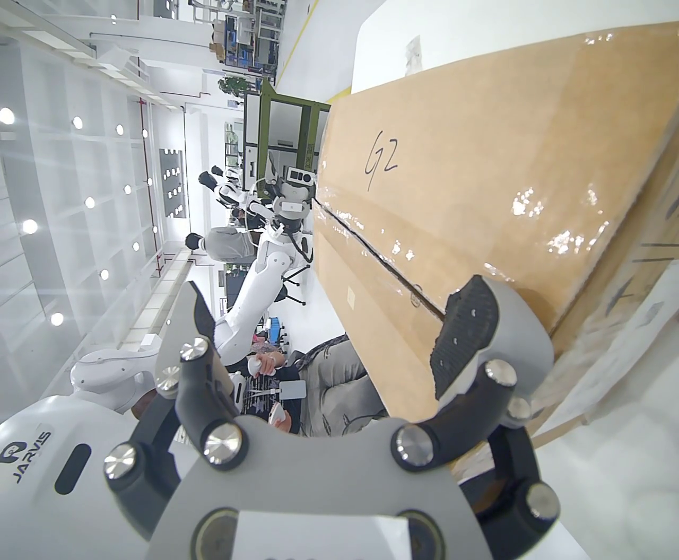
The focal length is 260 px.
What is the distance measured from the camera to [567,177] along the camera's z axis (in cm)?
7.3

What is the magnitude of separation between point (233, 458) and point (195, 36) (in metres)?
7.48

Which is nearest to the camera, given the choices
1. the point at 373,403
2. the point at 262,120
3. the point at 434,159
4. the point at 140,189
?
the point at 434,159

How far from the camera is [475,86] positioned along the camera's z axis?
0.10m

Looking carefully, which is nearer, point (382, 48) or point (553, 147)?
point (553, 147)

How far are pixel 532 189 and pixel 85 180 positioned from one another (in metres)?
6.47

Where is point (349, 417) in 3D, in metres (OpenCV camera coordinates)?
(0.069, 0.521, 0.896)

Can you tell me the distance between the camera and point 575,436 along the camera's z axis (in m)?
0.20

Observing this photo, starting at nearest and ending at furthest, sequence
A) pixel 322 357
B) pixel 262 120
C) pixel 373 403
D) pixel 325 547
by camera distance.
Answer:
pixel 325 547 < pixel 373 403 < pixel 322 357 < pixel 262 120

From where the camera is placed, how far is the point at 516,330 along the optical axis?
0.230 feet

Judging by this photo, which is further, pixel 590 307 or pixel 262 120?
pixel 262 120

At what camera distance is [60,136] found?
3823 millimetres

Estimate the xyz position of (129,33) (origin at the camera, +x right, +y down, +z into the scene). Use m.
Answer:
(-4.012, -4.807, 4.569)

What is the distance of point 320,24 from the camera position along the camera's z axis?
2914 millimetres

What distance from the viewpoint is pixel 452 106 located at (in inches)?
4.50

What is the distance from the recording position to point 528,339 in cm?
6.9

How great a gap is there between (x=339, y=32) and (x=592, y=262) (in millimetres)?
3304

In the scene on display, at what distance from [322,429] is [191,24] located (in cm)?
744.8

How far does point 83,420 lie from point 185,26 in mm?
7376

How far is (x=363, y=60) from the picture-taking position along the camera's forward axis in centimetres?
56.5

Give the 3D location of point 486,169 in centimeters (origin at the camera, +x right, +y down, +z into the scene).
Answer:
(6.3, -4.1, 9.9)

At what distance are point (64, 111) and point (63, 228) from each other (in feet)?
6.58

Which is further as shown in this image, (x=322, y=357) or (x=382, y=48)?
(x=322, y=357)
